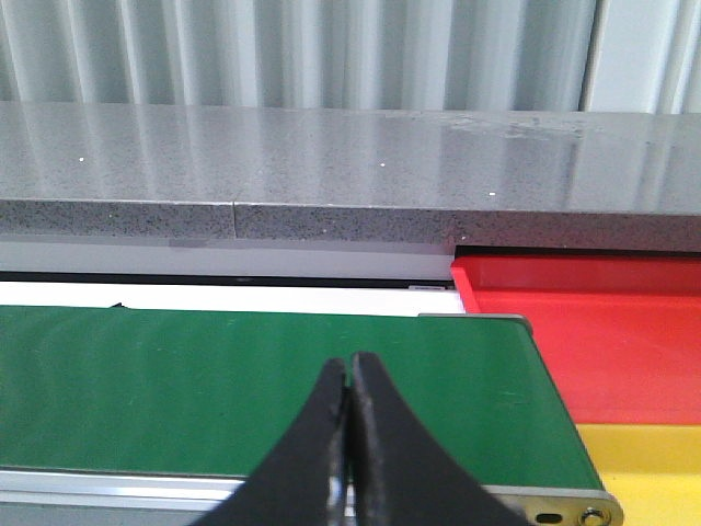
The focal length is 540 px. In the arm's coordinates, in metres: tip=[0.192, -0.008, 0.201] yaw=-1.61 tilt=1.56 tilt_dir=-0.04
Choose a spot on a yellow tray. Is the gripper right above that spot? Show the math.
Yellow tray: at (648, 465)
Where the gripper would land: below the picture
Error right in the picture ~ 0.182 m
Error up in the picture ~ 0.168 m
Picture right, in the arm's axes = (cos(yaw), sin(yaw)) = (cos(-1.61), sin(-1.61)) = (-0.039, -0.999)
Picture up, in the arm's axes = (-sin(yaw), cos(yaw)) = (0.999, -0.039)
Move = error right * picture right + error up * picture up = 0.182 * (-0.039, -0.999) + 0.168 * (0.999, -0.039) = (0.161, -0.188) m
Target = tip + move = (0.192, -0.008) + (0.161, -0.188) = (0.353, -0.196) m
Length of the move = sqrt(0.161**2 + (-0.188)**2) = 0.248 m
Lined up (within 0.02 m)? 0.248 >= 0.02, so no
